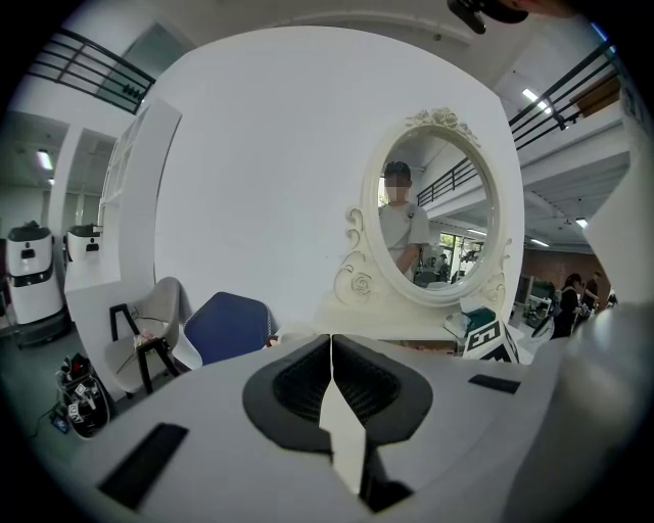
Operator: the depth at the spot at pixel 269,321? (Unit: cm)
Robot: 52.2
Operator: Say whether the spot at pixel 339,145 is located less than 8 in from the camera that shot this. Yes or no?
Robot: No
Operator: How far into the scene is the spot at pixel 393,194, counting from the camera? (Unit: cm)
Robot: 45.4
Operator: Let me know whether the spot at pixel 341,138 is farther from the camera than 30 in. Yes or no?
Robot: No
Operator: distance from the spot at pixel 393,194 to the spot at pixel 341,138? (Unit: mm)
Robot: 263
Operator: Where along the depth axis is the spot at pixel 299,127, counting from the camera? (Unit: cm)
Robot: 46.6
